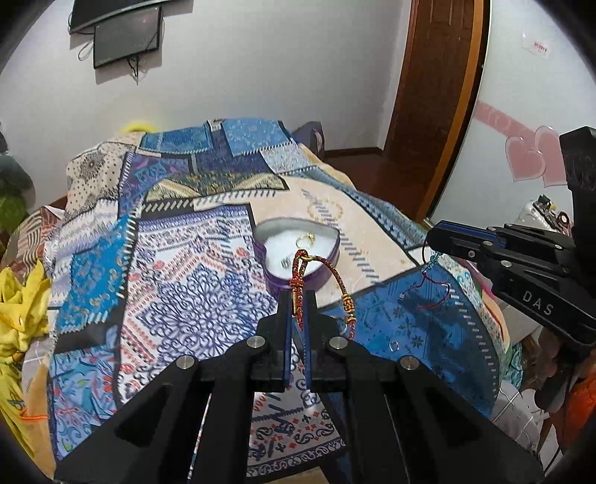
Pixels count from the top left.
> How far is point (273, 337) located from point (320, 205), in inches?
Around 11.0 inches, point to point.
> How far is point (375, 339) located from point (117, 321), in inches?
Around 9.7 inches, point to point.
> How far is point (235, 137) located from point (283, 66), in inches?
Around 37.0 inches, point to point.
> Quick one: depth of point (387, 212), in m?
The camera is 0.354 metres from point (387, 212).
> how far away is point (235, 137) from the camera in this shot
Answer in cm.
Depth: 67.2 centimetres.
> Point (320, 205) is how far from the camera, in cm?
Point (320, 205) sits about 34.5 centimetres away.
